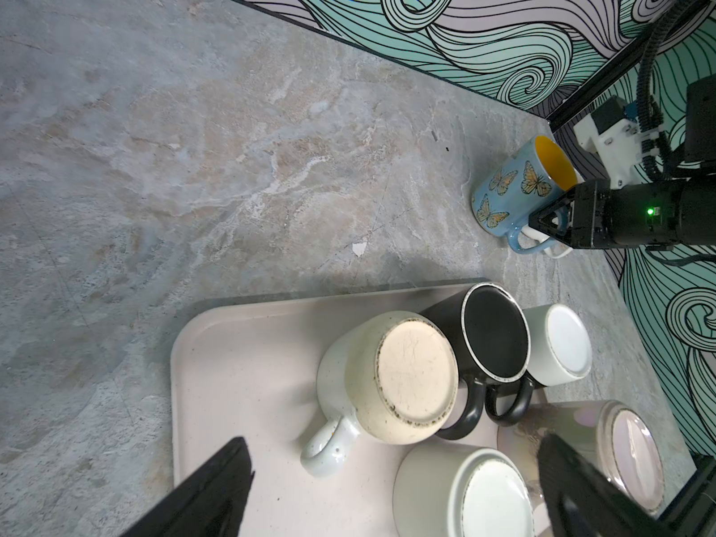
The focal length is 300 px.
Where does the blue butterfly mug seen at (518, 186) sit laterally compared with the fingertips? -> 16.5 cm to the right
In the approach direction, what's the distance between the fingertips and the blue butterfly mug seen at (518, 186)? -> 32.9 cm
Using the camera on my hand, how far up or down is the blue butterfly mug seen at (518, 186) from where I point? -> 1.1 cm up
